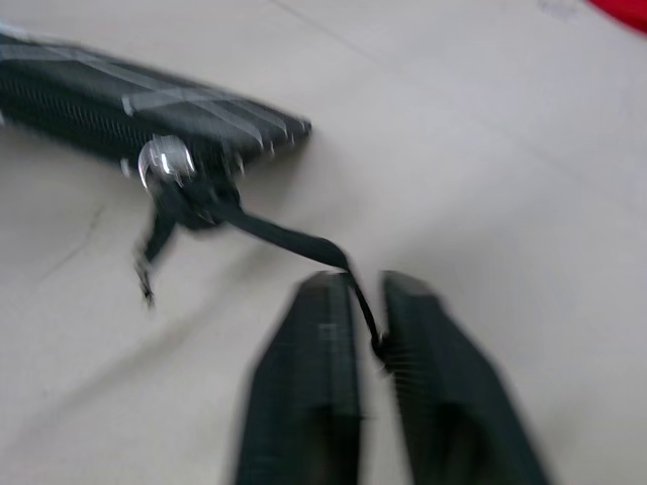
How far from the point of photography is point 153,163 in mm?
113

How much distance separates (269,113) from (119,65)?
0.065m

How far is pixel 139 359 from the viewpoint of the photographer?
14.6 cm

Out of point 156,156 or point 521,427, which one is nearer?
point 521,427

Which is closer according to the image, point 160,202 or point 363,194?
point 160,202

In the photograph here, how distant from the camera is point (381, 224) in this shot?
17.5cm

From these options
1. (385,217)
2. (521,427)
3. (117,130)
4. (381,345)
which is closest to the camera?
(521,427)

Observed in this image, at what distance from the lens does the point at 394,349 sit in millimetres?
78

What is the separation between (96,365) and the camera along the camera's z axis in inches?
5.74

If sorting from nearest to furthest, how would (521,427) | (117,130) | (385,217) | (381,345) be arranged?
1. (521,427)
2. (381,345)
3. (117,130)
4. (385,217)

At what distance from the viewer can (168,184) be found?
110mm

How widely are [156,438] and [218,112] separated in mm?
119

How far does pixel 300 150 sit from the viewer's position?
0.197 meters

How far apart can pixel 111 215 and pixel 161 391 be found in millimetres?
82

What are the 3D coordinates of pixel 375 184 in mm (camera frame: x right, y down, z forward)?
(27, -27, 187)

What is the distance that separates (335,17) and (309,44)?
34mm

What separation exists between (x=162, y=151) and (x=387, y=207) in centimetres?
10.1

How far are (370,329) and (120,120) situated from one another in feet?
0.334

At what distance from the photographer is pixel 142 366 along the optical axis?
0.476 ft

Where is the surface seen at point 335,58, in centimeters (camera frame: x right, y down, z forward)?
(1.0, -11.1, 23.8)

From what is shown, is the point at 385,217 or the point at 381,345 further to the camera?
the point at 385,217

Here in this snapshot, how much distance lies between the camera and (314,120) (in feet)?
0.684

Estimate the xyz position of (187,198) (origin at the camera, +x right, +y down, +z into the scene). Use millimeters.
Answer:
(-36, -12, 110)
